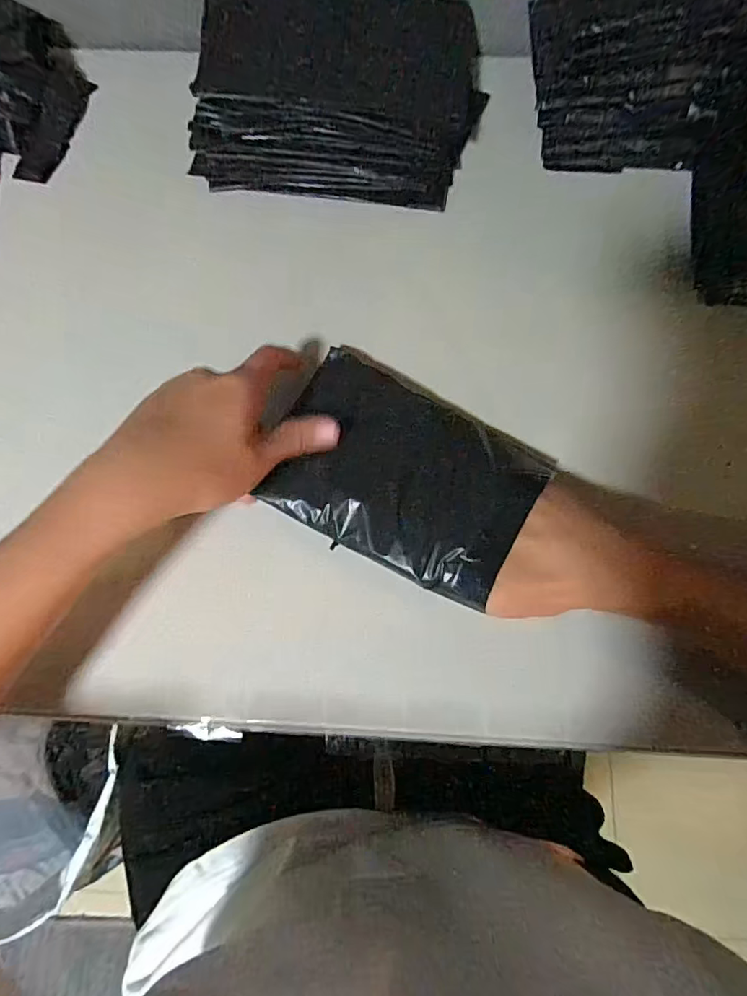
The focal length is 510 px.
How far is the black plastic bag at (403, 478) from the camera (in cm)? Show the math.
Edges: (284, 416), (515, 540)
True span ≈ 17.6 cm
Span in the image = sqrt((515 - 284)^2 + (540 - 416)^2) = 262 px
Depth = focal length * true span / span in the image = 510 * 17.6 / 262 = 34.3 cm
